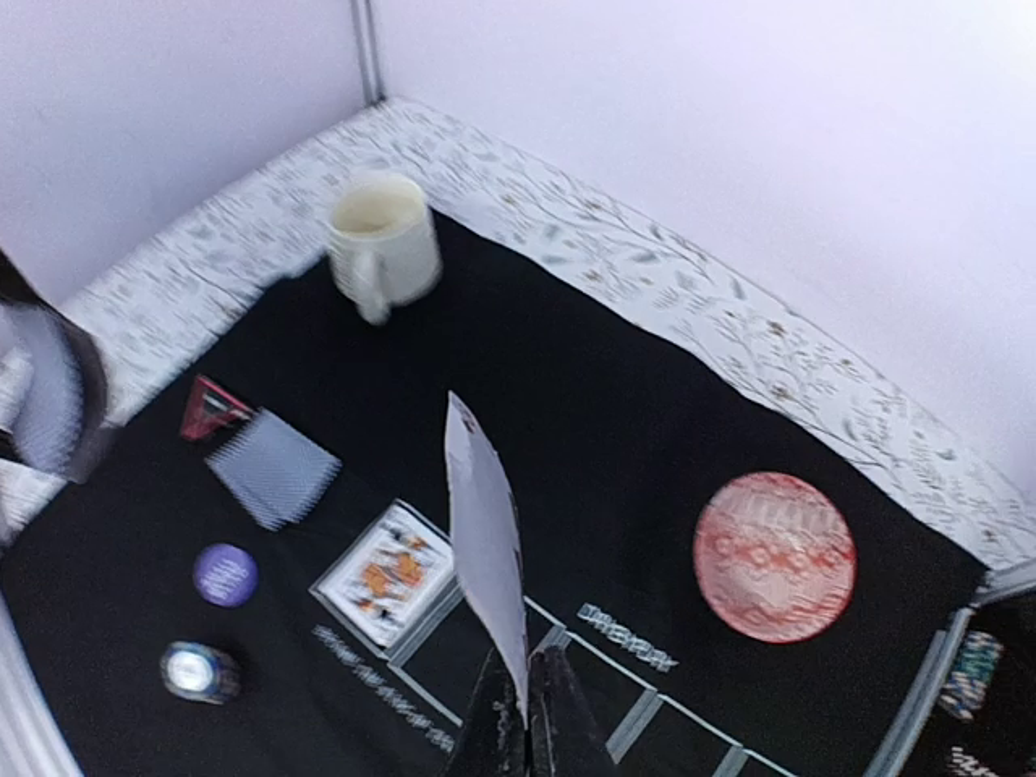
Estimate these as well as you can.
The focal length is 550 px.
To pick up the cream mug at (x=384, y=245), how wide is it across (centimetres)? 9.5
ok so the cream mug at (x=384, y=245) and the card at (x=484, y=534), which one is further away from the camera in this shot cream mug
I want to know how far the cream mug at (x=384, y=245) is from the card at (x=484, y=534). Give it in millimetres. 385
